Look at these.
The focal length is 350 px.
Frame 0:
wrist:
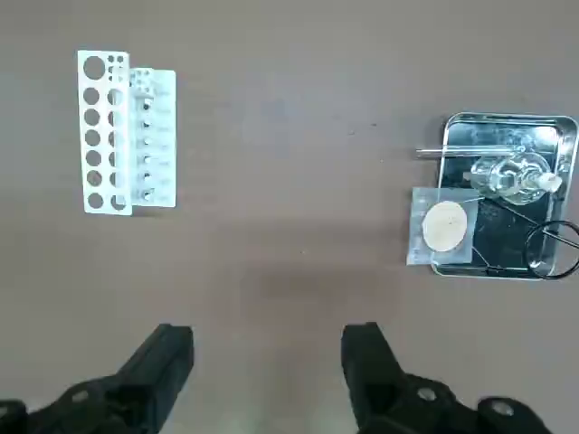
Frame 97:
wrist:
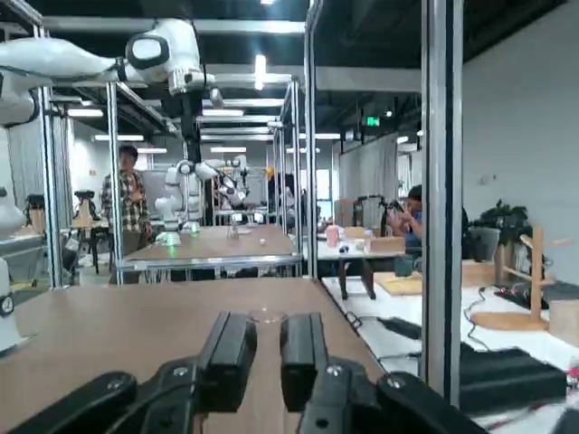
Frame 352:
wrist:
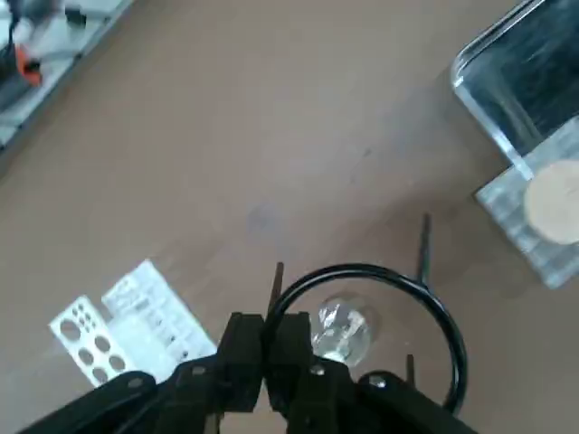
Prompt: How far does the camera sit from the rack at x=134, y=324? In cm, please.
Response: That's 48.0 centimeters.

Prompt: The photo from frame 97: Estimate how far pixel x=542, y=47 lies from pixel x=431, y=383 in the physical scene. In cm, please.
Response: Close to 470.6 centimeters.

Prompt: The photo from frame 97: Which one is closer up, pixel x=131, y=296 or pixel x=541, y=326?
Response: Looks like pixel x=541, y=326.

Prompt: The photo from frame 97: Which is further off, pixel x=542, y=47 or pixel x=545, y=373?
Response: Pixel x=542, y=47, by depth.

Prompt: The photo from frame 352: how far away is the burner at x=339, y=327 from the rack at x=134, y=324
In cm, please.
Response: Roughly 28.1 centimeters in a straight line.

